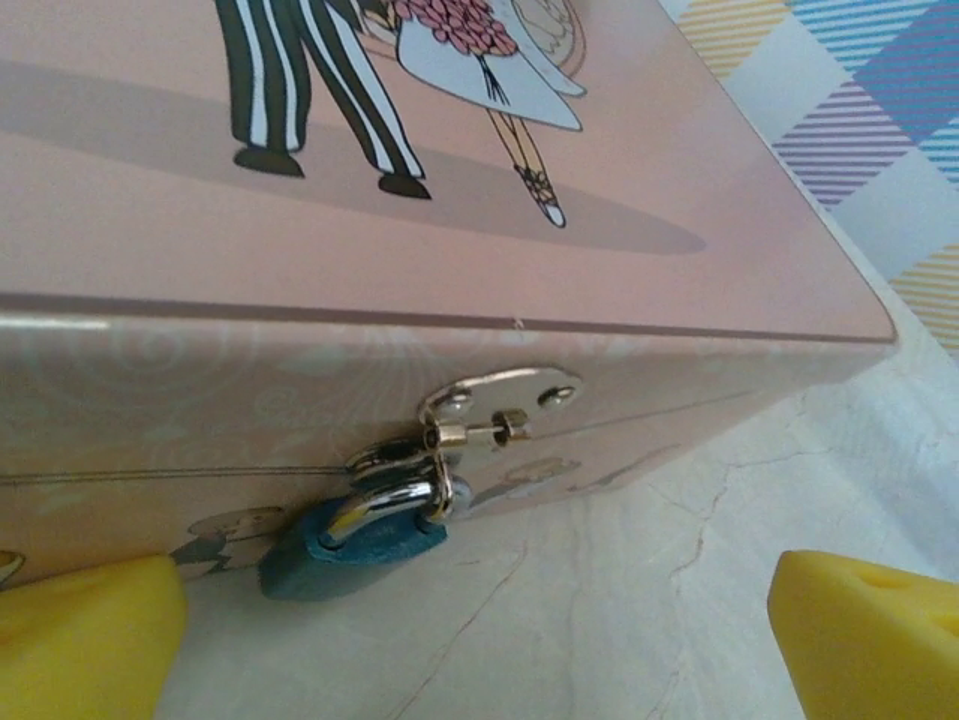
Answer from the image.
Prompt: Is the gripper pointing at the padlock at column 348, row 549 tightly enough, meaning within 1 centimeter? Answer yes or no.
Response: no

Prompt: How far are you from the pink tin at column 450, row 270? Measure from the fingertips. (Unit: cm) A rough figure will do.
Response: 5 centimeters

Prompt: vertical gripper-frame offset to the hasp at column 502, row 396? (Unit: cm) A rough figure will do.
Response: up: 4 centimeters

